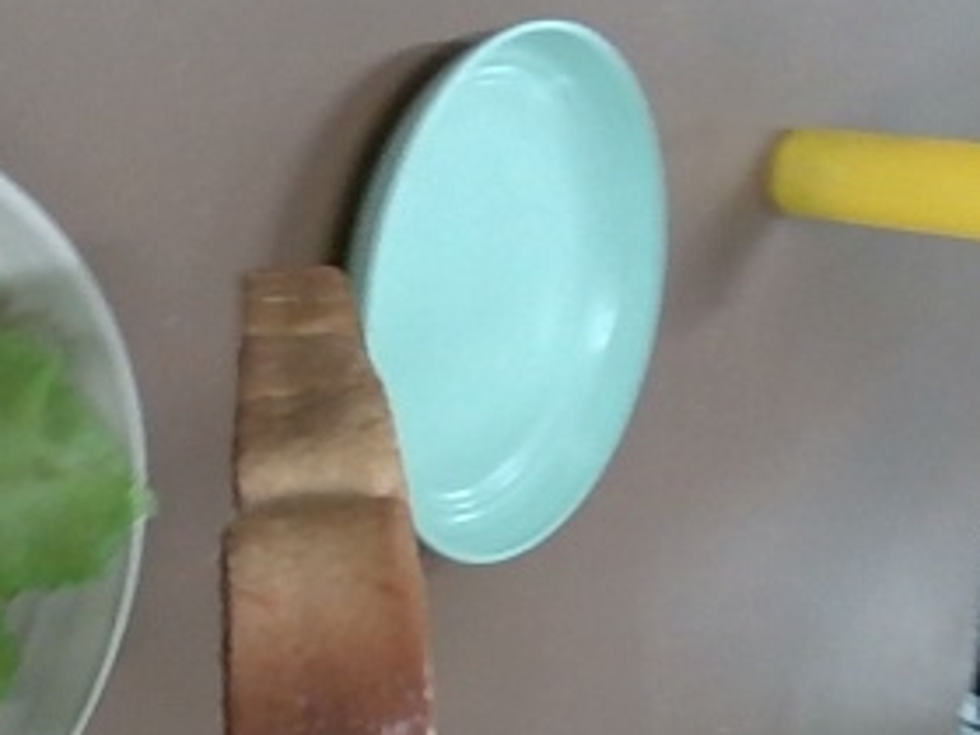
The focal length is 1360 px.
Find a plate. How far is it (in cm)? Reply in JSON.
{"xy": [505, 260], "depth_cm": 52.3}
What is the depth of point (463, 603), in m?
0.56
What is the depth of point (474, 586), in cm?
55.9
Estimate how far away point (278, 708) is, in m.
0.12
